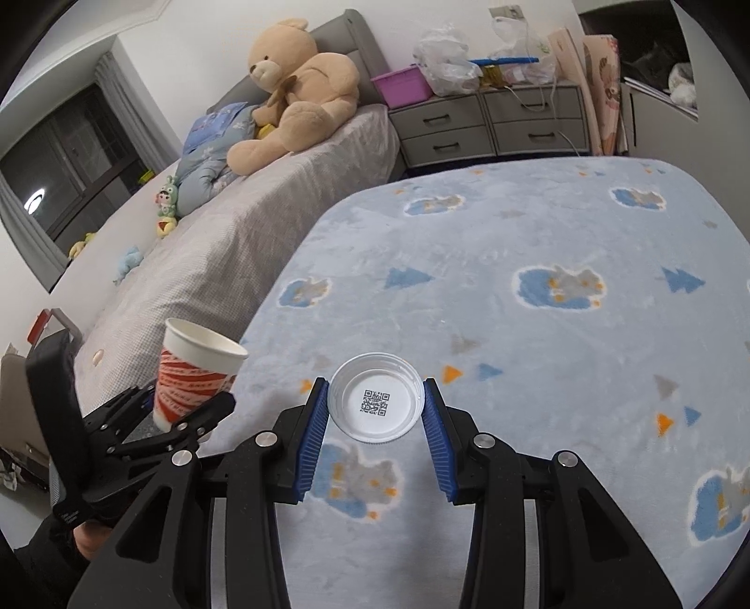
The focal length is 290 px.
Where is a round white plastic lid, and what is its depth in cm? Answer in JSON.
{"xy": [376, 392], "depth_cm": 12.7}
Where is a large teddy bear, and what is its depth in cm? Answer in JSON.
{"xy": [318, 83], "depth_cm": 101.3}
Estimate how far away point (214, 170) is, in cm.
124.9
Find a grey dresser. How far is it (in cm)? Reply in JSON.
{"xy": [493, 121], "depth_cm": 101.1}
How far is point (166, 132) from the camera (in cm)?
147.3
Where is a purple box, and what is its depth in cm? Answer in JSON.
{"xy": [404, 87], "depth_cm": 102.5}
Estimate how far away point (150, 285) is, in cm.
61.0
